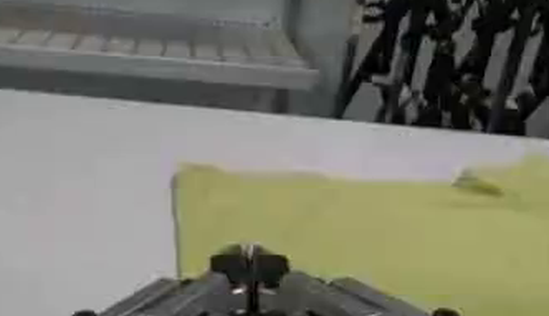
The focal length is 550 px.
> Guess how far the point at x=233, y=55 is from the lens.
1102 mm
> Measured from the camera, is the point at x=80, y=278 farther than the point at x=119, y=153?
no
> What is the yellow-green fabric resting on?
The yellow-green fabric is lying on the white table.
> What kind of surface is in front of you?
A flat white tabletop
> So which is further, the spot seen at x=511, y=255 or the point at x=529, y=162?
the point at x=529, y=162
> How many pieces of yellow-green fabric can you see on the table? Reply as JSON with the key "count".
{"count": 1}
> Which is further off, the point at x=194, y=25 or the point at x=217, y=196?
the point at x=194, y=25
